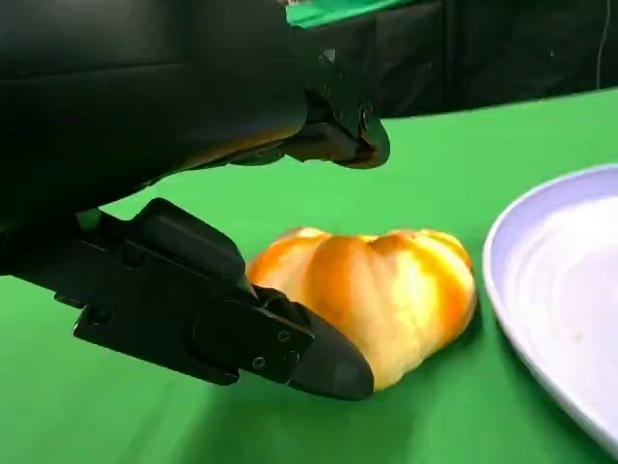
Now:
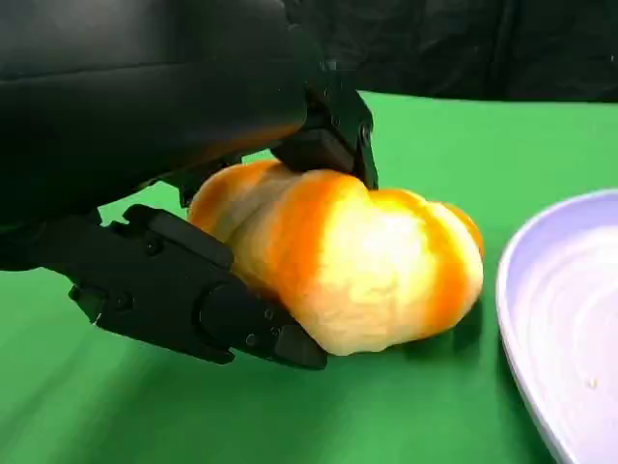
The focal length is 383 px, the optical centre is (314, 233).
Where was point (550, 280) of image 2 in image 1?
[528, 260]
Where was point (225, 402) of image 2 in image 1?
[276, 412]
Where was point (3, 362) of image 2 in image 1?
[69, 417]
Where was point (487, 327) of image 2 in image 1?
[484, 309]
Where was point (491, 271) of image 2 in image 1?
[479, 262]
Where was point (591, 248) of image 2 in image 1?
[557, 228]
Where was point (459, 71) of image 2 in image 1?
[417, 87]
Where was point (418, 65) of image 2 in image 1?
[379, 88]
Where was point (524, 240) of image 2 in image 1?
[499, 230]
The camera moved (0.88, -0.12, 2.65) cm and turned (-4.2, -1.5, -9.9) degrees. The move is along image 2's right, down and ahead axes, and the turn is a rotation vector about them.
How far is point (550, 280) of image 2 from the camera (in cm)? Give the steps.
In image 1: (528, 260)
Lens distortion: small
Corrected for the turn = (528, 260) rotated by (4.2, 1.5, 9.9) degrees = (534, 270)
Shift in x = 534 − 550 = -16 px
Pixels from centre = 534 − 314 = 220 px
Depth = (focal length × move right − pixels from centre × move ahead) ÷ shift = (383 × 0.88 − 220 × 2.65) ÷ (-16) = (337.04 − 583) ÷ (-16) = -245.96 ÷ (-16) = 15.4 cm
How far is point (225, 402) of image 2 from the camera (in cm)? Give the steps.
In image 1: (276, 412)
Lens distortion: small
Corrected for the turn = (276, 412) rotated by (4.2, 1.5, 9.9) degrees = (260, 371)
Shift in x = 260 − 225 = 35 px
Pixels from centre = 260 − 314 = -54 px
Depth = (focal length × move right − pixels from centre × move ahead) ÷ shift = (383 × 0.88 − (-54) × 2.65) ÷ 35 = (337.04 − (-143.1)) ÷ 35 = 480.14 ÷ 35 = 13.7 cm
